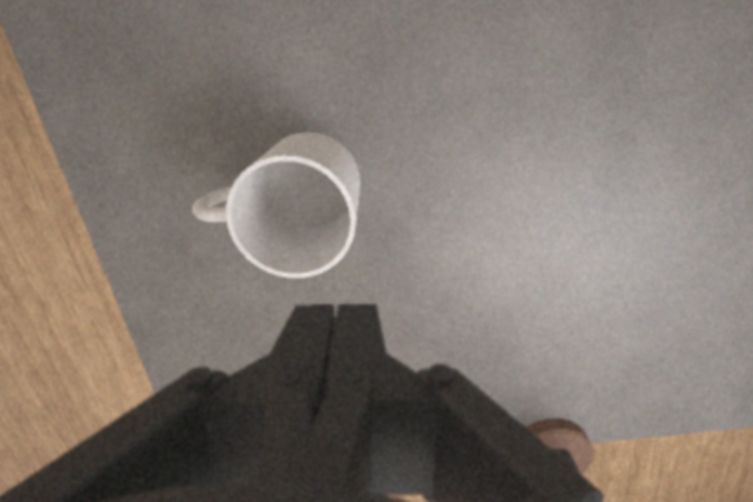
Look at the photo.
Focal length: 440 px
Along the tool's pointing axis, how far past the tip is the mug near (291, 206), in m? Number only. 0.285
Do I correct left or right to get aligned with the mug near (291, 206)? left
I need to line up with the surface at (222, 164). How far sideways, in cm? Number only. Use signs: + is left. 12.2
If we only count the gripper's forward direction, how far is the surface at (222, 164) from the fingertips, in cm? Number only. 28.9
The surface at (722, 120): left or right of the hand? right
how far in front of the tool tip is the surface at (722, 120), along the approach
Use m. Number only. 0.291
